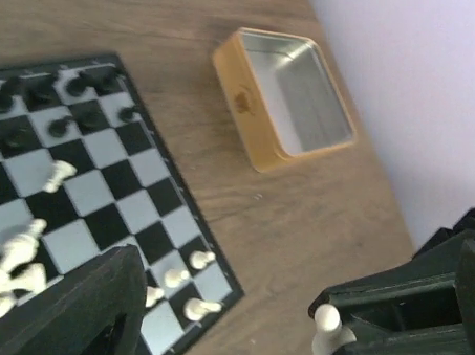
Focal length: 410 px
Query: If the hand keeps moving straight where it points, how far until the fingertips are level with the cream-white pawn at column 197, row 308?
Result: 7.3 in
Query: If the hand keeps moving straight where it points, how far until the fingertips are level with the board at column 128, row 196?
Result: 9.1 in
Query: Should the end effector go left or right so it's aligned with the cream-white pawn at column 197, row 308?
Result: Left
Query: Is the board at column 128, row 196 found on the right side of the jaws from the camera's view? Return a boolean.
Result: False
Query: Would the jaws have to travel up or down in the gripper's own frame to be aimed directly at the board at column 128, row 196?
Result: Down
